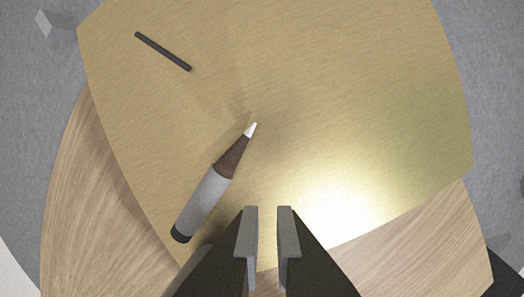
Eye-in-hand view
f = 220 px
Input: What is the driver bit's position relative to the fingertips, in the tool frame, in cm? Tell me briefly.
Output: Should be 7.5cm left, 9.1cm up and 6.0cm forward.
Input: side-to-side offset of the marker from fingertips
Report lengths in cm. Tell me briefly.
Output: 3.8cm left, roughly.
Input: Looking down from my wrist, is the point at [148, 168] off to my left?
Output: Yes
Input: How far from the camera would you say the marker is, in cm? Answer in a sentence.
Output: I'd estimate 14.0cm.
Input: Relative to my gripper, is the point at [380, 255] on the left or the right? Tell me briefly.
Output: Going by the photo, right.
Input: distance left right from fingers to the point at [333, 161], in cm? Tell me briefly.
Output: 4.7cm right to line up with the point at [333, 161].
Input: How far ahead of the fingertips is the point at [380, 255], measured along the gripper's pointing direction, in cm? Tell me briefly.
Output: 6.1cm or so.
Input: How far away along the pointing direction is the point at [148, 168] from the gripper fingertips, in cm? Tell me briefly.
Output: Around 6.4cm to go.
